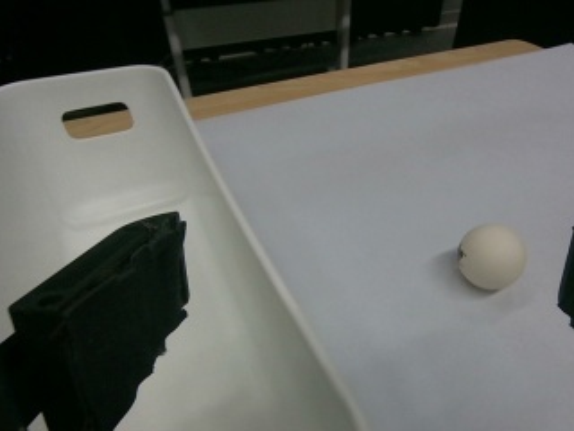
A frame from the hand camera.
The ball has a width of 1.6 inches.
